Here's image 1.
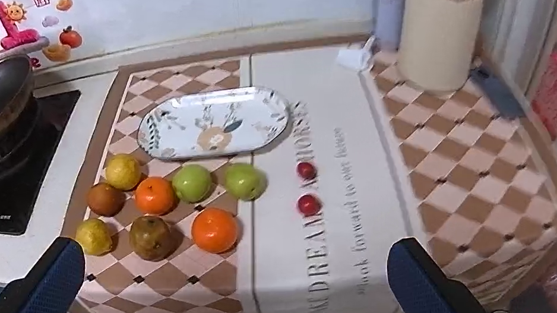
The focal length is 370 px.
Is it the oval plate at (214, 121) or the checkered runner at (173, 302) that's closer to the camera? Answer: checkered runner
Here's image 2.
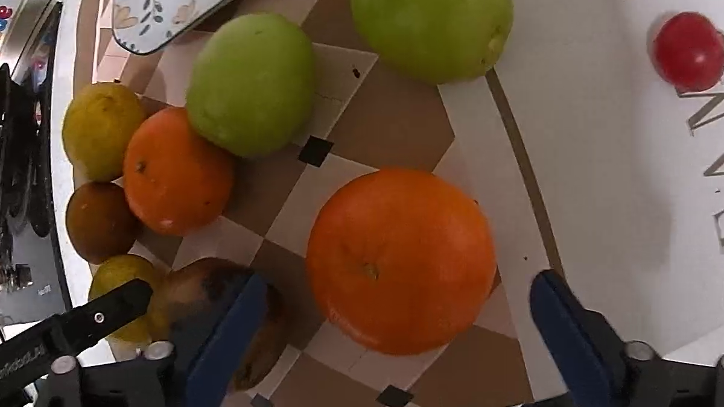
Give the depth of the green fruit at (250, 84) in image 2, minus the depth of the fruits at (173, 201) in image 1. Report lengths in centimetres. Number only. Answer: -43.5
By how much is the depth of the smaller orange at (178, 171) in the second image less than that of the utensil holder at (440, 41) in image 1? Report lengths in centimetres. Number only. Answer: 41.8
